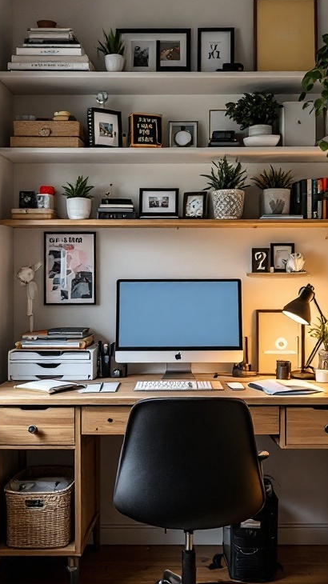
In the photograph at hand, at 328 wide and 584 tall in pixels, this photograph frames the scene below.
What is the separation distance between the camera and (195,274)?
3.06 metres

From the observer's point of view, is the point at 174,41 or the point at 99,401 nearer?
the point at 99,401

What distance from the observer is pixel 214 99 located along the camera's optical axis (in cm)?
307

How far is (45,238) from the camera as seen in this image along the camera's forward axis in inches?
122

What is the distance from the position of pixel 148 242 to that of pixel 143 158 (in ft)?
1.38

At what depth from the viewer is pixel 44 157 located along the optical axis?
293cm

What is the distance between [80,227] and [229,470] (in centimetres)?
157

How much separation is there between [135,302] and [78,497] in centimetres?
93

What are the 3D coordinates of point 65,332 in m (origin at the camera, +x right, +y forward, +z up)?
(-0.47, 2.86, -0.19)

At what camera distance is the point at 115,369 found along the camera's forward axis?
2.96m

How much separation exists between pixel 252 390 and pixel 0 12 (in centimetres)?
212

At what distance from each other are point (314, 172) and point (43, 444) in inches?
73.4

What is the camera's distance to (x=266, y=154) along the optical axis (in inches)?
112

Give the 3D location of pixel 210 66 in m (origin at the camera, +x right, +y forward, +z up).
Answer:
(0.23, 3.05, 1.14)

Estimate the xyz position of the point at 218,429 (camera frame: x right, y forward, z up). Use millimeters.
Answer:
(177, 1935, -444)

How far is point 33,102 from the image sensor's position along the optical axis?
10.2 feet

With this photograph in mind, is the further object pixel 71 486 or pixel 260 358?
pixel 260 358

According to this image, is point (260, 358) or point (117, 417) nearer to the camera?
point (117, 417)

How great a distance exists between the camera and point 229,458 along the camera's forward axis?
1950 millimetres

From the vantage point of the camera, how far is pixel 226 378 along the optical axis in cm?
290

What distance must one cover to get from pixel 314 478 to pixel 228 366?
0.72 metres
